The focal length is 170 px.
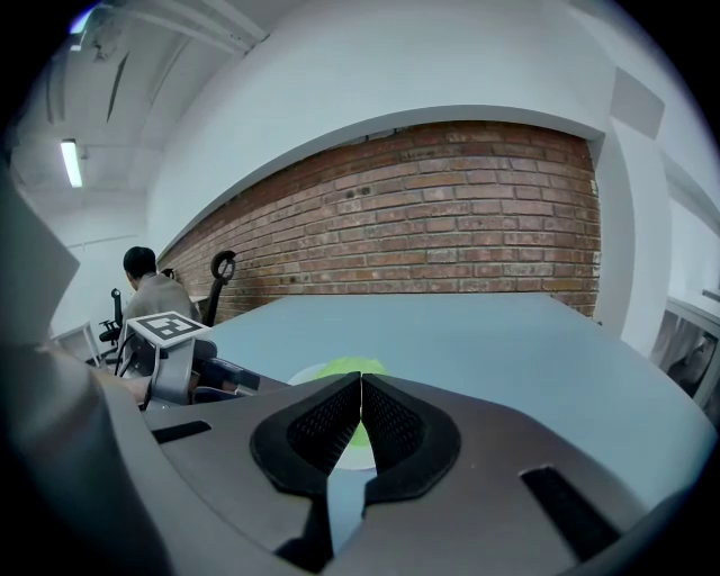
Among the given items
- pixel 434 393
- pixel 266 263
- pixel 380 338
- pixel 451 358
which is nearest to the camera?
pixel 434 393

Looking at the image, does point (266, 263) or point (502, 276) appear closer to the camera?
point (502, 276)

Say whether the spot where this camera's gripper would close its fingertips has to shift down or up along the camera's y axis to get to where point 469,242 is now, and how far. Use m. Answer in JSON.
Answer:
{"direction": "up", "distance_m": 0.219}

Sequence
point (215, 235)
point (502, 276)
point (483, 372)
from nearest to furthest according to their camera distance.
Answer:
point (483, 372), point (502, 276), point (215, 235)

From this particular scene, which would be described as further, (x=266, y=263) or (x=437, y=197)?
(x=266, y=263)

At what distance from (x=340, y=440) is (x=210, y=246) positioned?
168.1cm

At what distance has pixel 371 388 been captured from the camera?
0.09 m

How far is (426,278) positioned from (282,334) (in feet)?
1.76

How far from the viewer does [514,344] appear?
0.26 metres

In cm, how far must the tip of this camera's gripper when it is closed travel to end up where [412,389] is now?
4.3

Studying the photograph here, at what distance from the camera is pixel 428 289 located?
0.64 m

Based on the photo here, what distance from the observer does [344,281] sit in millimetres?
761

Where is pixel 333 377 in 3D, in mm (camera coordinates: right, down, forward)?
(-17, 55, 97)

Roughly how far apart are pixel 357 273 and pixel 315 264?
0.22m

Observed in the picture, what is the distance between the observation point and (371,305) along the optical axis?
59.6cm

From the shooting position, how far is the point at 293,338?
1.363 feet

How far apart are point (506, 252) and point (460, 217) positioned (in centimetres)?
21.8

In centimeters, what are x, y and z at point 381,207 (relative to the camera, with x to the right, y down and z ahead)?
(8.0, -31.7, 63.3)

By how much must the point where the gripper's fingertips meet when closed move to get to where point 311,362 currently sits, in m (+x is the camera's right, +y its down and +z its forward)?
(-0.093, 0.096, 0.207)

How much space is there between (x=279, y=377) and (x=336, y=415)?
0.833 feet

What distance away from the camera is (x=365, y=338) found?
1.267ft

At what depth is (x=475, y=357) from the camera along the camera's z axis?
261 mm

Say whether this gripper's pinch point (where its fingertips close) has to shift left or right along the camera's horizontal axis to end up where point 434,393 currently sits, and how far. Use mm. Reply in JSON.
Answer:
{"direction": "right", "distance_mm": 45}

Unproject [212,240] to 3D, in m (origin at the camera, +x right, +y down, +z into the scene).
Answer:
(-1.224, -0.389, 1.099)

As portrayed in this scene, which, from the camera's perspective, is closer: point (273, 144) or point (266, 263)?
point (273, 144)

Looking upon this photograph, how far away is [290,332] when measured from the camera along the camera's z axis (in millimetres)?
450

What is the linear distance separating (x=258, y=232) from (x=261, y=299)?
16.67 inches
